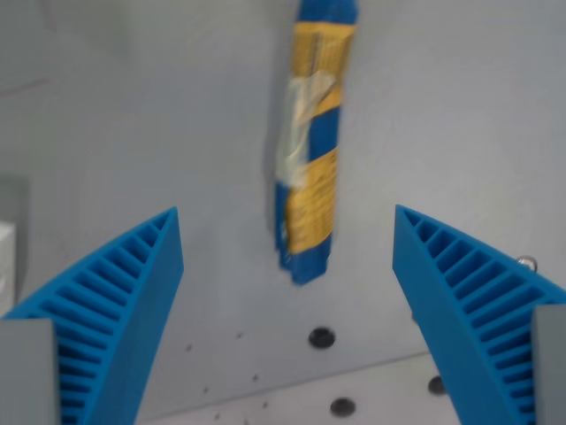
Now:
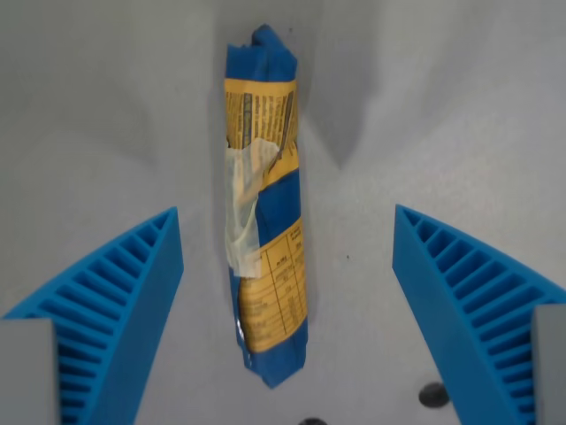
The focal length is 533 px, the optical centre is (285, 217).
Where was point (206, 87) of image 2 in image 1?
[273, 29]
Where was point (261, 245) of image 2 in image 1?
[308, 161]
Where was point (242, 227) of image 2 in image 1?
[297, 143]
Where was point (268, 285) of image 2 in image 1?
[309, 196]
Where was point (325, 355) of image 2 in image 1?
[339, 272]
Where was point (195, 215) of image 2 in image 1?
[248, 139]
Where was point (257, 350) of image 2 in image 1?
[294, 251]
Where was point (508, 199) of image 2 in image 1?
[503, 149]
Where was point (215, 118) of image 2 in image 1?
[277, 56]
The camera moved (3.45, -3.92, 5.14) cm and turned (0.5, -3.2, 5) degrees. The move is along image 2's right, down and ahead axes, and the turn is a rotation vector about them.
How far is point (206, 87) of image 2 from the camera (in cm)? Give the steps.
Match in image 1: (273, 29)
Lens distortion: small
Corrected for the turn = (273, 29) rotated by (-0.5, 3.2, -5) degrees = (287, 35)
Shift in x = 287 - 206 = 81 px
Pixels from centre = 287 - 285 = 2 px
Depth = (focal length × move right - pixels from centre × move ahead) / shift = (533 × 3.45 - 2 × 5.14) / 81 = (1838.85 - 10.28) / 81 = 1828.57 / 81 = 22.6 cm
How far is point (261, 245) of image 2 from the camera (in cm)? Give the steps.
Match in image 1: (308, 161)
Lens distortion: small
Corrected for the turn = (308, 161) rotated by (-0.5, 3.2, -5) degrees = (333, 162)
Shift in y = 162 - 245 = -83 px
Pixels from centre = 162 - 217 = -55 px
Depth = (focal length × move down - pixels from centre × move ahead) / shift = (533 × (-3.92) - (-55) × 5.14) / (-83) = (-2089.36 - (-282.7)) / (-83) = -1806.66 / (-83) = 21.8 cm
